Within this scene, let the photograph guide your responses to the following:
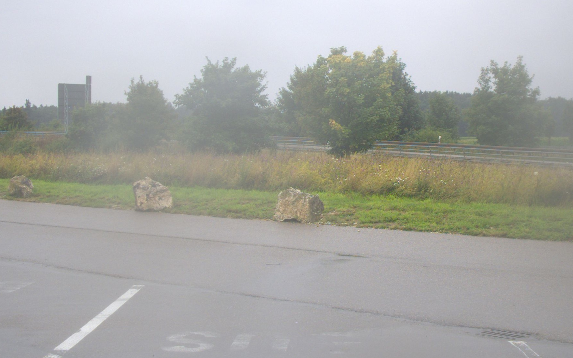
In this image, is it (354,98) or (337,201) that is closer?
(337,201)

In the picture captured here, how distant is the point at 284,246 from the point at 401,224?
12.2ft

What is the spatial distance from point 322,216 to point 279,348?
11.1m

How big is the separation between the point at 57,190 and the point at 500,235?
1431 cm

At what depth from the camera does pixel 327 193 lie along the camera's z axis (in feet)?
77.1

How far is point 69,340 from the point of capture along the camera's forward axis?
9162mm

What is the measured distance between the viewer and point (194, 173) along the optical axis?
2860 centimetres

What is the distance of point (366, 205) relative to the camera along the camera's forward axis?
21.4m

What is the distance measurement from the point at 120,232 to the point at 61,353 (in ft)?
34.8

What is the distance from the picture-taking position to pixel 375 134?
55570 mm

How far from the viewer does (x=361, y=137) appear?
5601 centimetres

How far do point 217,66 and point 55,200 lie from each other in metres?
52.1

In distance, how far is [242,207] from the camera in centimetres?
2237

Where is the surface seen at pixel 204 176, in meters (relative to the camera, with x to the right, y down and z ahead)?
(-1.97, -0.06, 26.81)

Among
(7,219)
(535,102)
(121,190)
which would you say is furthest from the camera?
(535,102)

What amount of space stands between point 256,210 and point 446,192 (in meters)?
3.78

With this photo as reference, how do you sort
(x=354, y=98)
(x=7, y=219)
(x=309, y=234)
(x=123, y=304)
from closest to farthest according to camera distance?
1. (x=123, y=304)
2. (x=309, y=234)
3. (x=7, y=219)
4. (x=354, y=98)

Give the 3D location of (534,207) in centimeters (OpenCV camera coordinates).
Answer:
(444, 50, 1986)

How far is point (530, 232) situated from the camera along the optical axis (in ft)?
56.5

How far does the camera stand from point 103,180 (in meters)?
29.9

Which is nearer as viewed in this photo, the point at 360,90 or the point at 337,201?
the point at 337,201

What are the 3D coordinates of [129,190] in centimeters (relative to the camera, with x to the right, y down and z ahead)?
(-387, 28, 2729)

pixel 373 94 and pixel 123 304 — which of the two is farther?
pixel 373 94
